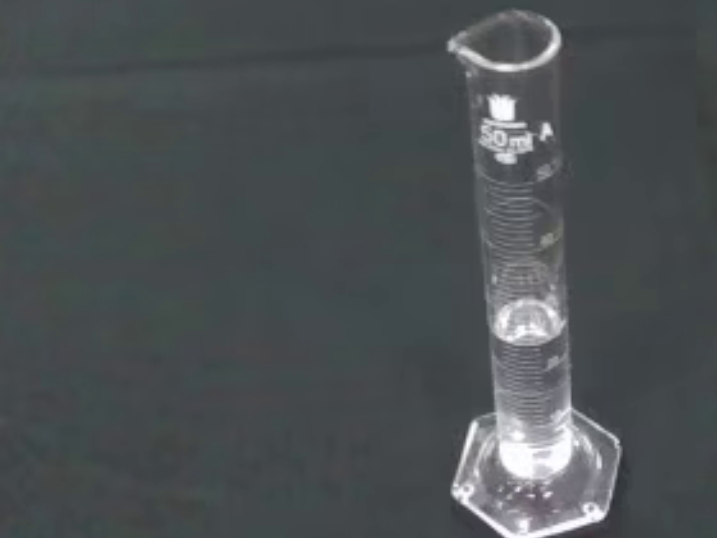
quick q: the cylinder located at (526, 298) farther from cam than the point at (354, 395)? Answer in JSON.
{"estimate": false}

